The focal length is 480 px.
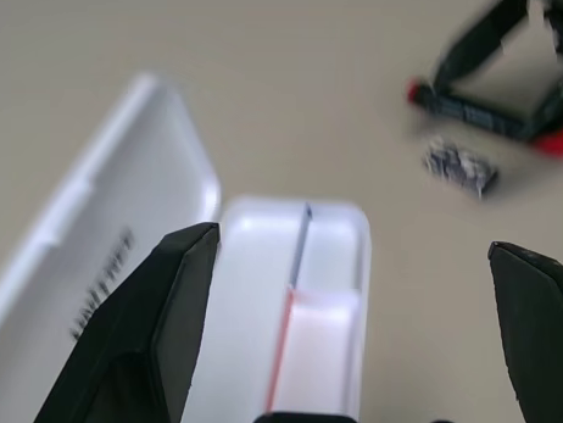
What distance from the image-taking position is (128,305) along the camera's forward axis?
0.087 meters

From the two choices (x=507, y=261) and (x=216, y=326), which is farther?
(x=216, y=326)

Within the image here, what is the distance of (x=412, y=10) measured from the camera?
45.5cm

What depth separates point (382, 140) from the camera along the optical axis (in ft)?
1.072

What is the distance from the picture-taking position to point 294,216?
0.277 meters

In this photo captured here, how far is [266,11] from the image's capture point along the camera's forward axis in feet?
1.588

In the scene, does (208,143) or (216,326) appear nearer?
(216,326)

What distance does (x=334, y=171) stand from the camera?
12.22 inches

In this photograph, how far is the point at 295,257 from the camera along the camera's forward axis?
258mm

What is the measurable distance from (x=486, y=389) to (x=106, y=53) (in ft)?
1.375

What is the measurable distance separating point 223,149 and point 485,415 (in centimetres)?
23.0

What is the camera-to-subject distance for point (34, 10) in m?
0.542

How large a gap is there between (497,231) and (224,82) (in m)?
0.244

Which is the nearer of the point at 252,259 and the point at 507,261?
the point at 507,261

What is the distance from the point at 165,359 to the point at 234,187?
0.749 ft

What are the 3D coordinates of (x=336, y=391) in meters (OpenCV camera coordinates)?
(0.024, 0.078, 0.203)

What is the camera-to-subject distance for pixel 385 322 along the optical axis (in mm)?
229

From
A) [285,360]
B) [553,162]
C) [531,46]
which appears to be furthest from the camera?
[531,46]

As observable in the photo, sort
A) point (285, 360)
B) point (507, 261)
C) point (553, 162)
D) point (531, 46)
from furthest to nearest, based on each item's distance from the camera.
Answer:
1. point (531, 46)
2. point (553, 162)
3. point (285, 360)
4. point (507, 261)

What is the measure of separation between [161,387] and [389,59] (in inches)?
14.53

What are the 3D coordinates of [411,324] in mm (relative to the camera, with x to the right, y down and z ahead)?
(63, 55, 226)

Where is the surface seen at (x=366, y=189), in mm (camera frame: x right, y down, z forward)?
(52, -13, 296)

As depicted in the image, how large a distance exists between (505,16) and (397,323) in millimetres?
215
